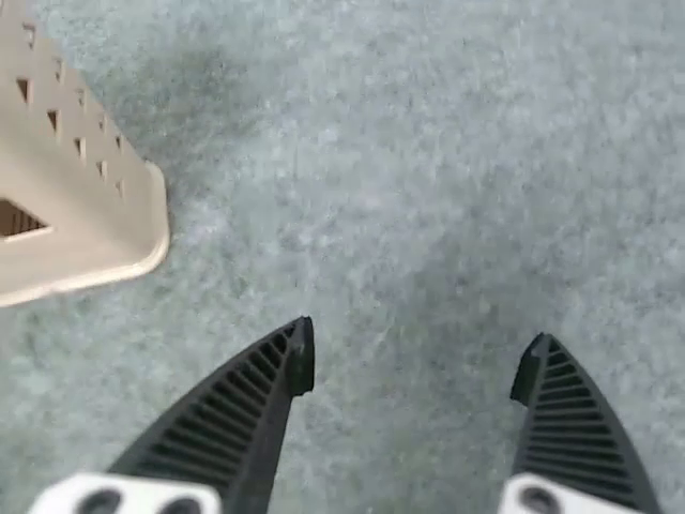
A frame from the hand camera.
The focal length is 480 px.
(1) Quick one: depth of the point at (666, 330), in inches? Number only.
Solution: 8.3
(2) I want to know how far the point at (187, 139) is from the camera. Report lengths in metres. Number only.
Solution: 0.285
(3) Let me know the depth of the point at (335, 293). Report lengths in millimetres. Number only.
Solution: 239
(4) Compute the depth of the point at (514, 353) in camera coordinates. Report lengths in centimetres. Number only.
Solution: 21.7
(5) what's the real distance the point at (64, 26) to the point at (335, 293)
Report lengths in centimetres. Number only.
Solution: 28.0
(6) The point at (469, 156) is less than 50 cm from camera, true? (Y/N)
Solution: Y
